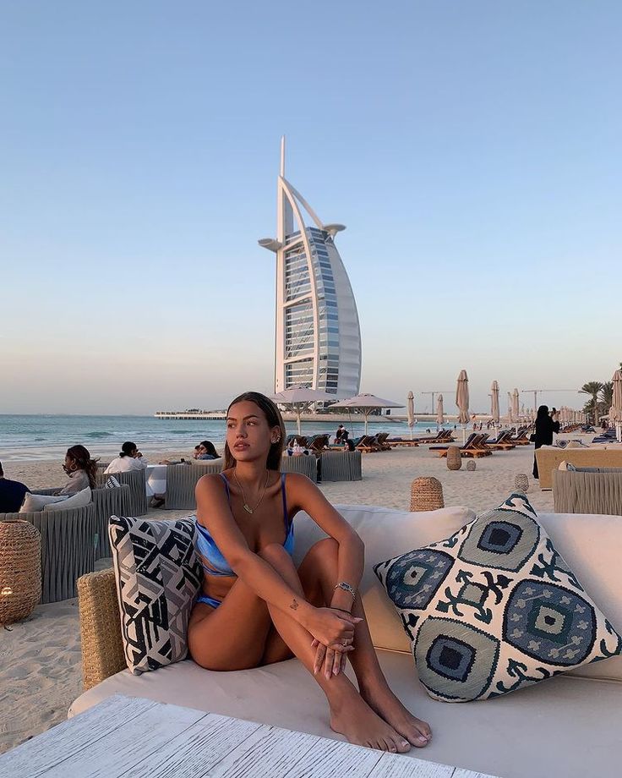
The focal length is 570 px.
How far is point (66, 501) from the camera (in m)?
3.887
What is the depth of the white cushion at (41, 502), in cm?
370.5
